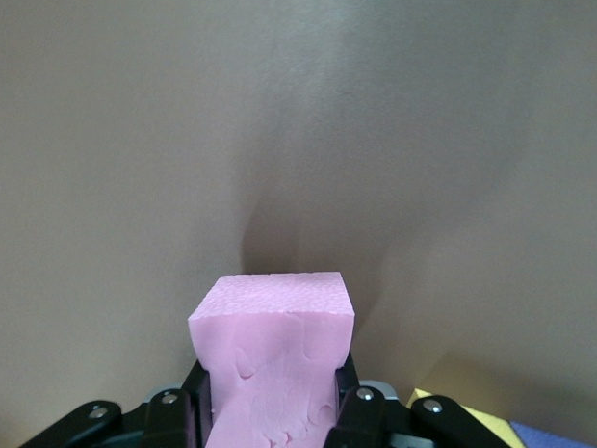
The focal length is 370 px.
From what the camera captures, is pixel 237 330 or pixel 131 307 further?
pixel 131 307

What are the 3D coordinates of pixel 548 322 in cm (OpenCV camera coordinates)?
(14.2, 5.6, 20.8)

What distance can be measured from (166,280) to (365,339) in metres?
0.119

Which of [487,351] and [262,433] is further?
[487,351]

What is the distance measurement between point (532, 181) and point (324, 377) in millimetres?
152

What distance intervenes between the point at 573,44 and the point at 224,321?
0.209 metres

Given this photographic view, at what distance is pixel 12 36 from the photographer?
192 mm

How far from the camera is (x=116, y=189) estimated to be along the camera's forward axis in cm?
20.4

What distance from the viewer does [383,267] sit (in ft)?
0.675

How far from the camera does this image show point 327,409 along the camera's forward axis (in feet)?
0.433

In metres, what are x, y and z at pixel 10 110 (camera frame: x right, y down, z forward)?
(-0.154, -0.061, 0.198)

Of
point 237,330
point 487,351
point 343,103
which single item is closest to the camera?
point 237,330

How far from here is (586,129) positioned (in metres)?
0.189

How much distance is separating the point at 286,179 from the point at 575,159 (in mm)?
151

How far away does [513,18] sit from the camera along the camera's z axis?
181 mm

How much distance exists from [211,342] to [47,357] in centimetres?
16.0

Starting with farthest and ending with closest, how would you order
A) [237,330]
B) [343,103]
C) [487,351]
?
[487,351] → [343,103] → [237,330]

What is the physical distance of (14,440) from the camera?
0.235 meters

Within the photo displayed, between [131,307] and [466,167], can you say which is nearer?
[466,167]

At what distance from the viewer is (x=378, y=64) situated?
0.187 m

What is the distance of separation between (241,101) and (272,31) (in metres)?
0.038

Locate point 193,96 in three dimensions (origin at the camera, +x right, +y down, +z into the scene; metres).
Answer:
(-0.055, -0.066, 0.194)

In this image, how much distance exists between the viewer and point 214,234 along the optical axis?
0.677 feet
